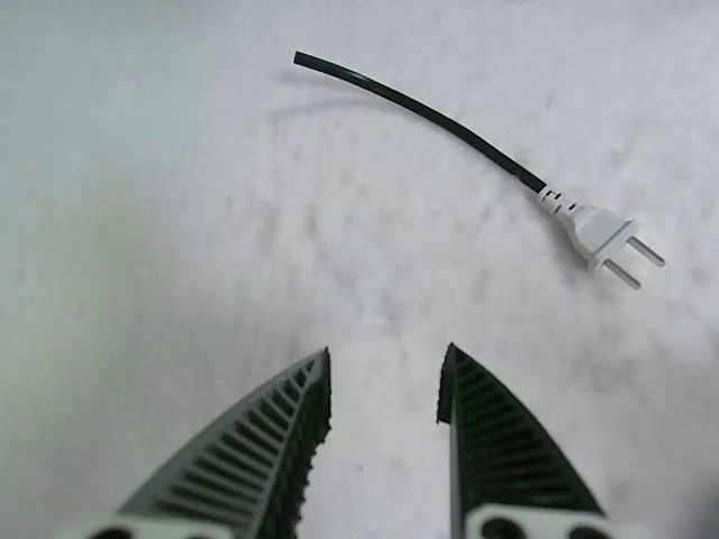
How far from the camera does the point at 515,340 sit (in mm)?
197

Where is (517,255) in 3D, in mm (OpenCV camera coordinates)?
(64, -6, 206)

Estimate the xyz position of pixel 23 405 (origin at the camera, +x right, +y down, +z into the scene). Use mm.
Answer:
(-144, 58, 217)

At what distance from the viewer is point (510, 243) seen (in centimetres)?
20.9

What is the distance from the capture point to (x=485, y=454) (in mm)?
91

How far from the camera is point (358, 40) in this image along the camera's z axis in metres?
0.250

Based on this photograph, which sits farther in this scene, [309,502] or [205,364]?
[205,364]

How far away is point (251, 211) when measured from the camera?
0.755 ft

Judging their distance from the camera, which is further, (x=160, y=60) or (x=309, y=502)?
(x=160, y=60)

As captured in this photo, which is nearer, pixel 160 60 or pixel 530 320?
pixel 530 320

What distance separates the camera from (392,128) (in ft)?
0.763

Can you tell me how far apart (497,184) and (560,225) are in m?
0.031

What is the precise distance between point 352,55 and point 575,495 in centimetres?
22.2

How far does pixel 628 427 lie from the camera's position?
182 millimetres

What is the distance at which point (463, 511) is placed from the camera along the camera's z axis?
79 millimetres

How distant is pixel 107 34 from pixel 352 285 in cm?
20.0

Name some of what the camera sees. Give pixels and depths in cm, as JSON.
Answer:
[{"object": "plug", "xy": [602, 234], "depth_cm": 19.4}]

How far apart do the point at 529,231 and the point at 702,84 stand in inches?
3.97
